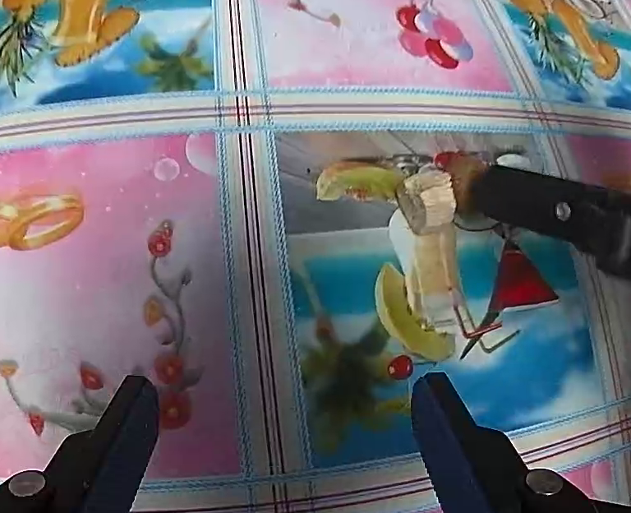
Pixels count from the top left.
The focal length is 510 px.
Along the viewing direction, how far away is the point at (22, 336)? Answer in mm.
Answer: 153
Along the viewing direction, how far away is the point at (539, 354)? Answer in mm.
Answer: 183
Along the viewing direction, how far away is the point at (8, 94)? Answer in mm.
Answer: 185
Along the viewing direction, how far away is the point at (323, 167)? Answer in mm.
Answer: 196
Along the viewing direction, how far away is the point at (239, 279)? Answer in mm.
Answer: 175
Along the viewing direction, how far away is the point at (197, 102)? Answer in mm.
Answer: 198
